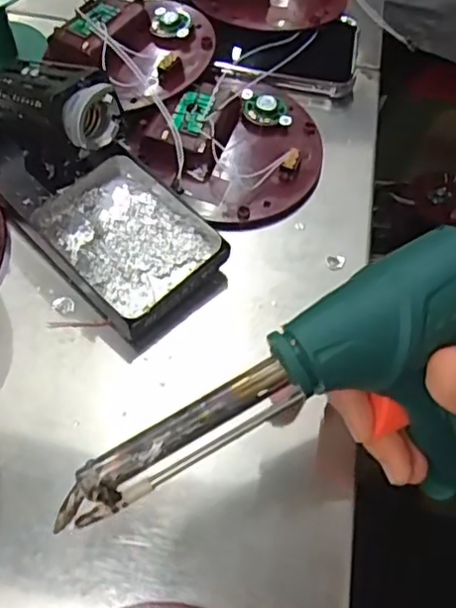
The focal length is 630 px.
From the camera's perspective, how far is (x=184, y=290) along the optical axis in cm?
33.8

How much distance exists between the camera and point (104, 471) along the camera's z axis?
0.740 feet

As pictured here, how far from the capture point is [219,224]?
14.79 inches

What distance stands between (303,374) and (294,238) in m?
0.163

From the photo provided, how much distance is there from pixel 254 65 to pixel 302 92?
1.57 inches

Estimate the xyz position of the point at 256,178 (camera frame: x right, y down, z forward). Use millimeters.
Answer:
(18, -79, 384)

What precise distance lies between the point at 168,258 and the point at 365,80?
8.50 inches

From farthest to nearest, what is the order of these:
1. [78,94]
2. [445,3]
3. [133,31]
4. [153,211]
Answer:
1. [445,3]
2. [133,31]
3. [153,211]
4. [78,94]

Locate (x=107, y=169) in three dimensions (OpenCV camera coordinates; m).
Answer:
(-0.072, -0.081, 0.367)

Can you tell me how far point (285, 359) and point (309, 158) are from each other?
8.18 inches

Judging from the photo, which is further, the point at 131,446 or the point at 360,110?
the point at 360,110

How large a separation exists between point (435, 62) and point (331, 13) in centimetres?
43.0

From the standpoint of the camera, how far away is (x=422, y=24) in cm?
77.0

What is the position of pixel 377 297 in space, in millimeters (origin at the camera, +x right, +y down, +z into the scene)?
(54, -3, 232)

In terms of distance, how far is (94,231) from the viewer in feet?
1.166

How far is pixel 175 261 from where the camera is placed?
351 millimetres

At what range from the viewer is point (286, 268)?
0.371 m

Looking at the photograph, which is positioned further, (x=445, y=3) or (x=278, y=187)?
(x=445, y=3)

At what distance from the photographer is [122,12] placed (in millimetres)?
416

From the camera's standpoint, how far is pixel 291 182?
1.280 feet

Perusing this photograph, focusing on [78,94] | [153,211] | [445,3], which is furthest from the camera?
[445,3]

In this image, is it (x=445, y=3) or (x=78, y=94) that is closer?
(x=78, y=94)

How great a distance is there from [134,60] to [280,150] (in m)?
0.114
